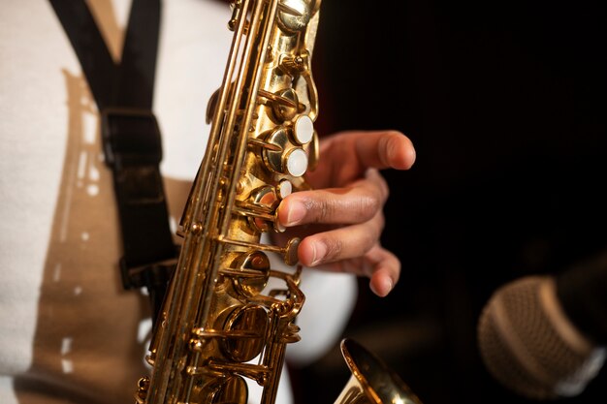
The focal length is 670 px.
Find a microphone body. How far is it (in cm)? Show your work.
Pixel: (538, 340)
Opposite edges: (494, 294), (584, 388)
Span in the image = sqrt((584 - 494)^2 + (388 - 294)^2) = 130 px
Actual span: about 5.2 cm
Depth = focal length * actual span / span in the image = 670 * 5.2 / 130 = 26.8 cm
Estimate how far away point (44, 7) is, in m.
0.21
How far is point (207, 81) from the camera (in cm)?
23.8
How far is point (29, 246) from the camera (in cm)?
19.2
